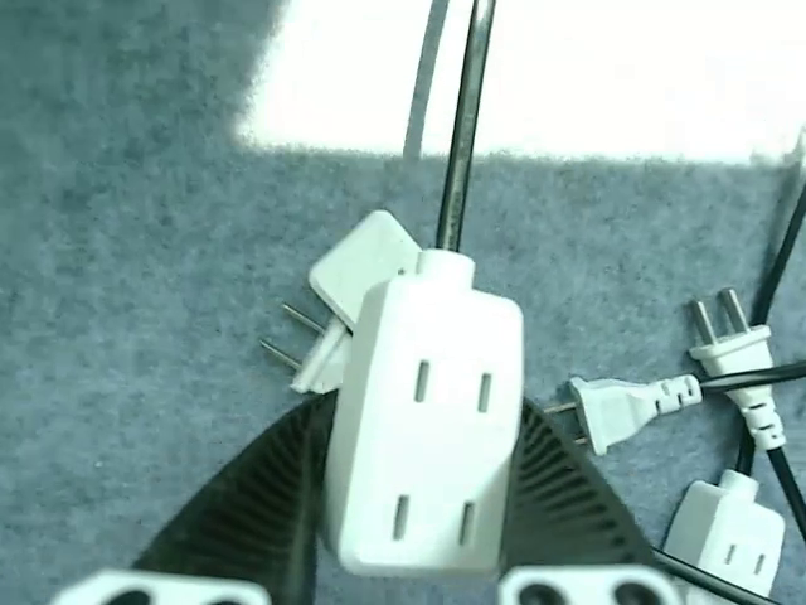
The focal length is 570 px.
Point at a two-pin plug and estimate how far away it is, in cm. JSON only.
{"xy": [731, 347], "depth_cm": 19.7}
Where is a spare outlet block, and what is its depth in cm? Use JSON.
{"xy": [731, 546], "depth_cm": 19.3}
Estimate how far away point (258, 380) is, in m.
0.18
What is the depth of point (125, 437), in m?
0.18
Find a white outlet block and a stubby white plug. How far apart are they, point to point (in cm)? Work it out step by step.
White outlet block: at (428, 479), depth ≈ 9.9 cm
Stubby white plug: at (359, 270), depth ≈ 16.6 cm
Offset across the image ≈ 4.5 cm
Depth offset = 16.6 − 9.9 = 6.7 cm
Total distance = √(offset across the image² + depth offset²) = √(4.5² + 6.7²) = 8.1 cm
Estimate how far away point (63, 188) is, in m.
0.17
